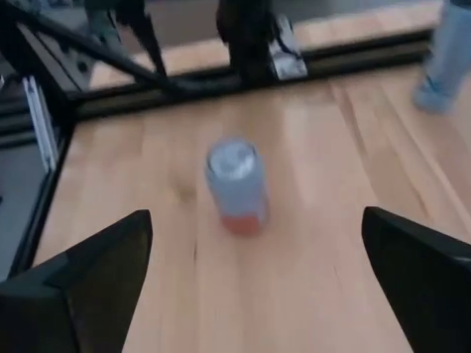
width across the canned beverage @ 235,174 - 6 cm.
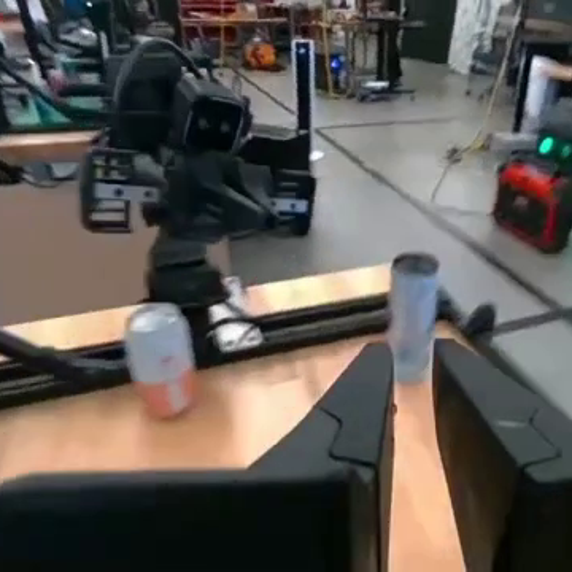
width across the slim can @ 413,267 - 6 cm.
